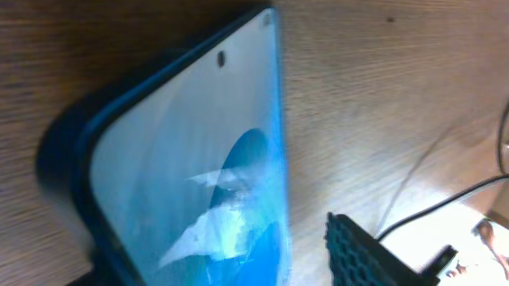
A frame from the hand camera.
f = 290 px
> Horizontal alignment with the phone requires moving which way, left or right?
left
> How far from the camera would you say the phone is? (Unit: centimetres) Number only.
7
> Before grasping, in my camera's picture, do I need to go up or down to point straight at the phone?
up
